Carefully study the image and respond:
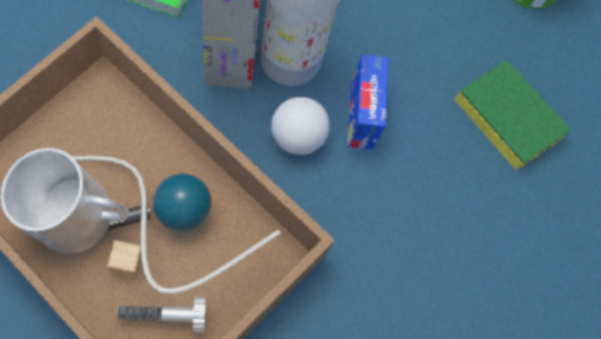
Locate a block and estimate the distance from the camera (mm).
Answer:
(125, 258), 838 mm

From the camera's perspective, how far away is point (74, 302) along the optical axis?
33.30 inches

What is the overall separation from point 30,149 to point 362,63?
1.332ft

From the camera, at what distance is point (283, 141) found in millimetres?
895

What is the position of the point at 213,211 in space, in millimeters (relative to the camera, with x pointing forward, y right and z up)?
(899, -101, -49)

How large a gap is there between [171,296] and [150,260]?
0.158 ft

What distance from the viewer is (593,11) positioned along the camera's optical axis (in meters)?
1.045

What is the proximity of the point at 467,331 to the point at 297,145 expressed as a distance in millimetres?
276

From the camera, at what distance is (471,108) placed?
959 millimetres

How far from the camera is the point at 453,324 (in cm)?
88.8

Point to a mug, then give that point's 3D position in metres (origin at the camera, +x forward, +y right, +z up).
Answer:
(52, 196), at (0.874, -0.287, -0.031)

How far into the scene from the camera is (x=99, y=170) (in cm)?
90.1

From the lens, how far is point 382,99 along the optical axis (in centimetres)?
89.2

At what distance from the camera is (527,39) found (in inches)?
40.25

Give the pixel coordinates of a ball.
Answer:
[301, 126]

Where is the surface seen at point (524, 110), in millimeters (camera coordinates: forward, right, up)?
(955, 259, 69)
